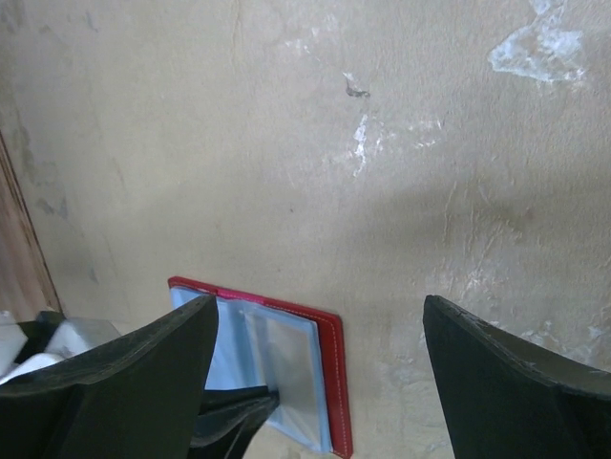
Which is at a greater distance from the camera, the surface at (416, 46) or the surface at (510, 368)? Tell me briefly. The surface at (416, 46) is deeper.
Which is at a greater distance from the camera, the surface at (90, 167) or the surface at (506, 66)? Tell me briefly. The surface at (90, 167) is deeper.
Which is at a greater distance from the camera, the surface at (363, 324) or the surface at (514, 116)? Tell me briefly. The surface at (363, 324) is deeper.
